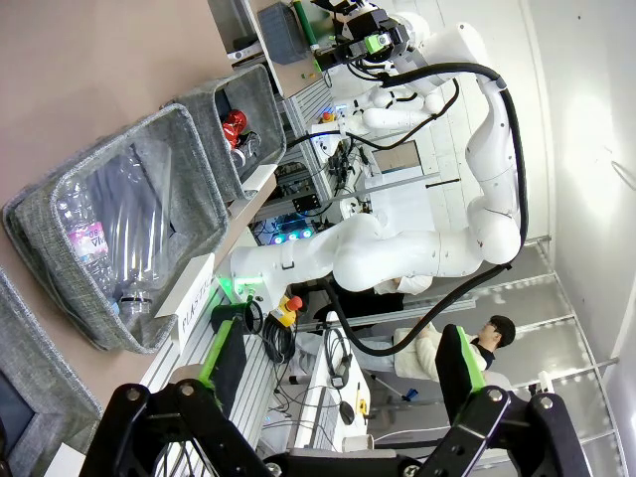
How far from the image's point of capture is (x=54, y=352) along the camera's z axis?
0.25m

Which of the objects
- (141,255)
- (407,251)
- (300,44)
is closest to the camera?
(141,255)

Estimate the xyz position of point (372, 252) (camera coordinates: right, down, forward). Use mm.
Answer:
(121, 20, 794)

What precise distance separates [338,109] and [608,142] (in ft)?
7.17

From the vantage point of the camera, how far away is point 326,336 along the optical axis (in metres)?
1.19

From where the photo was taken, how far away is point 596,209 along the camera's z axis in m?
2.51

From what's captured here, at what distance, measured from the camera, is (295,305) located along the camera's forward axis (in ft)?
3.52

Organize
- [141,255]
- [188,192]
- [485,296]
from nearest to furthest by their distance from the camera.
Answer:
[141,255] → [188,192] → [485,296]

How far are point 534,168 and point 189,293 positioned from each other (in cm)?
376.9

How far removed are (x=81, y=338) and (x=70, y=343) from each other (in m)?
0.02

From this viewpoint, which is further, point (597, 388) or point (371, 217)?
point (597, 388)

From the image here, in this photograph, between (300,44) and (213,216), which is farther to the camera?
(300,44)

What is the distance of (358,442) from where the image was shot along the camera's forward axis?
1.16 metres

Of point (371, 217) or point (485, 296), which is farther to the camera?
point (485, 296)

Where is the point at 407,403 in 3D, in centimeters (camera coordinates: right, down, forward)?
(73.1, 130.0, 266.9)

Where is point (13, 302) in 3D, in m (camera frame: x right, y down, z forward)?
(-0.252, 0.049, 0.219)

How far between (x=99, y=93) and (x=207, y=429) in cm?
53.9

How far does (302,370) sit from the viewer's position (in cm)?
120.6

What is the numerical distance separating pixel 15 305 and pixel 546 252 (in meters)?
4.58

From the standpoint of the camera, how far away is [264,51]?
1.56 metres

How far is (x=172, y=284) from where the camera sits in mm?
488

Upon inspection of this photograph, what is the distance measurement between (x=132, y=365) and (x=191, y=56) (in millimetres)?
623

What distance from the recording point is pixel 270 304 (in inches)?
38.01
